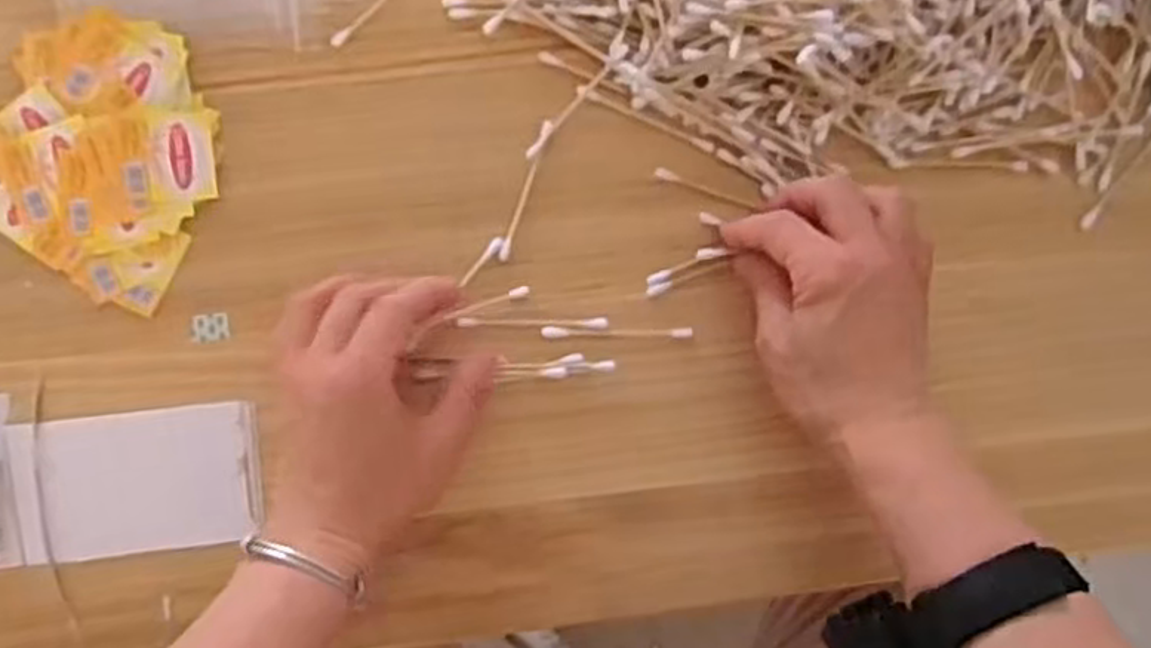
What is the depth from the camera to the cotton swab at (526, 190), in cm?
49.8
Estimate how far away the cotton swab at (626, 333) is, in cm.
49.9
